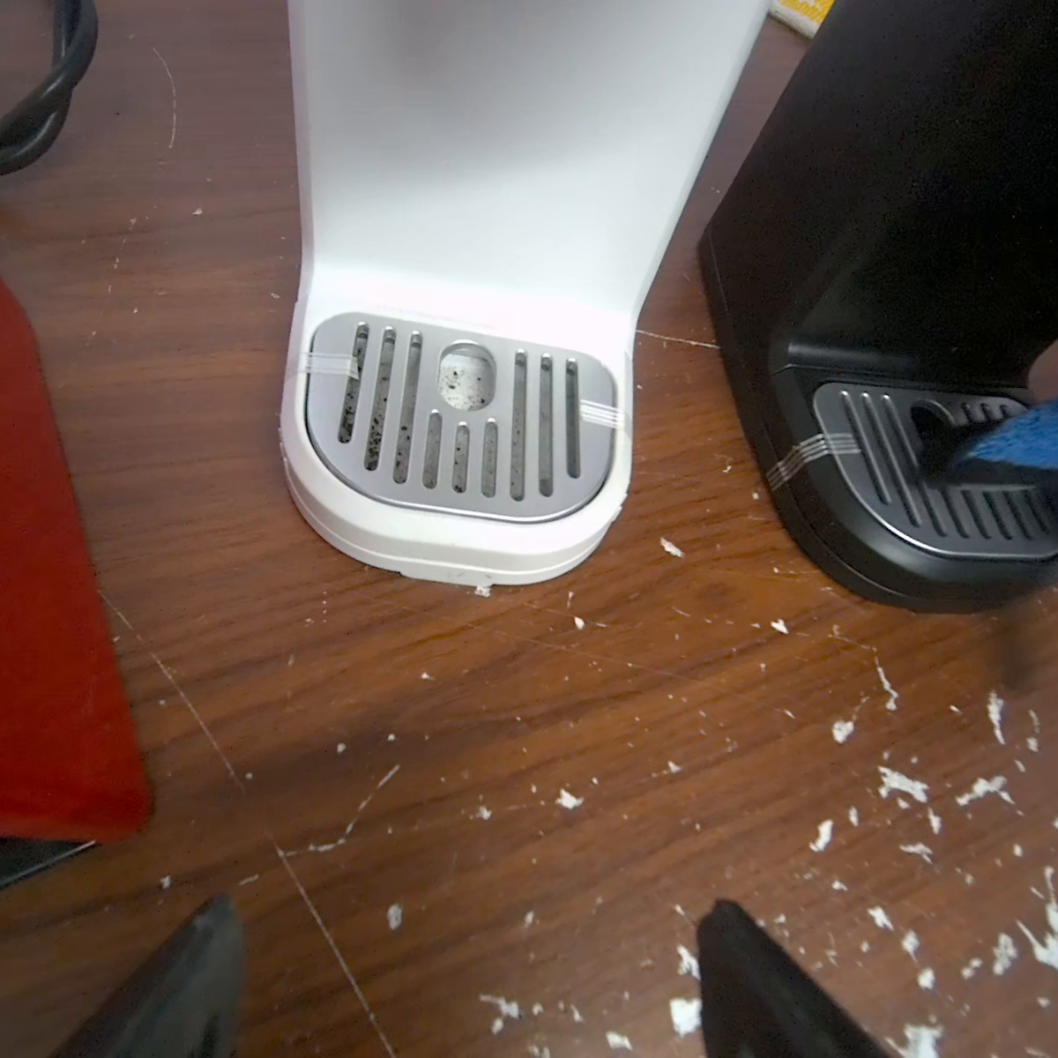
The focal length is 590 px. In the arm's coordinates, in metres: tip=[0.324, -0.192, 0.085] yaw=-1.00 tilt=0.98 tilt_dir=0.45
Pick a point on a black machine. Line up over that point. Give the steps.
Black machine: pixel (984, 141)
Where the gripper would land: (416, 894)
Error right in the image ≈ 0.145 m
Error up in the image ≈ 0.176 m
Image right, in the arm's axes = (cos(yaw), sin(yaw)) = (cos(-1.00), sin(-1.00)) = (0.540, -0.841)
Image up, in the arm's axes = (-sin(yaw), cos(yaw)) = (0.841, 0.540)
Move = error right × image right + error up × image up = 0.145 × (0.540, -0.841) + 0.176 × (0.841, 0.540) = (0.226, -0.027) m
Target = tip + move = (0.324, -0.192) + (0.226, -0.027) = (0.550, -0.219) m
Length of the move = √(0.226² + (-0.027)²) = 0.228 m
Lined up to begin with (within 0.02 m)? 0.228 ≥ 0.02, so no
